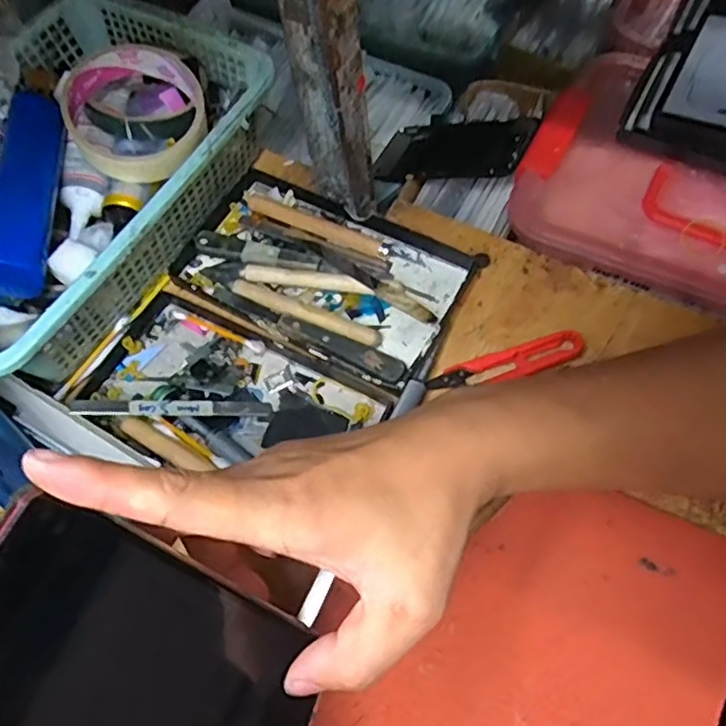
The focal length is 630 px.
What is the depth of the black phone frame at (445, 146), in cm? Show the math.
Edge pixels: (378, 157), (528, 147)
True size ~ 13.1 cm
Size in pixels = sqrt((528 - 378)**2 + (157 - 147)**2) = 150 px
Distance = focal length * true size / size in pixels = 630 * 13.1 / 150 = 55.0 cm
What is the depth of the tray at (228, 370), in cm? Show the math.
Edge pixels: (139, 309), (384, 419)
True size ~ 16.1 cm
Size in pixels = sqrt((384 - 139)**2 + (419 - 309)**2) = 269 px
Distance = focal length * true size / size in pixels = 630 * 16.1 / 269 = 37.7 cm
